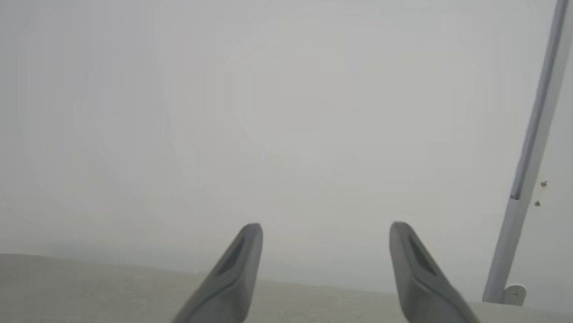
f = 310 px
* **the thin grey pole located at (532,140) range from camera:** 0.48 metres
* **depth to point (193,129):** 0.57 metres
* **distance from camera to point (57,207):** 0.66 metres
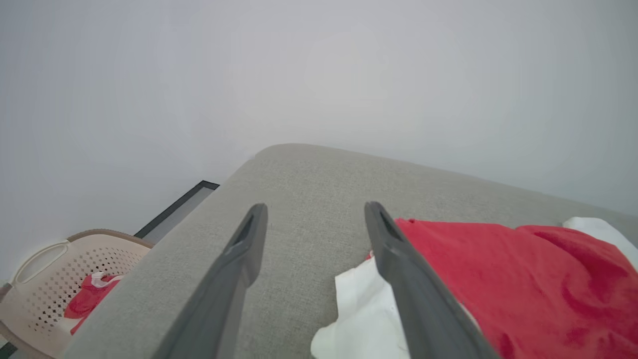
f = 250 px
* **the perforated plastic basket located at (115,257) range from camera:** 0.58 metres
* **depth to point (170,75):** 0.67 metres
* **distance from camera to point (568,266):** 0.22 metres
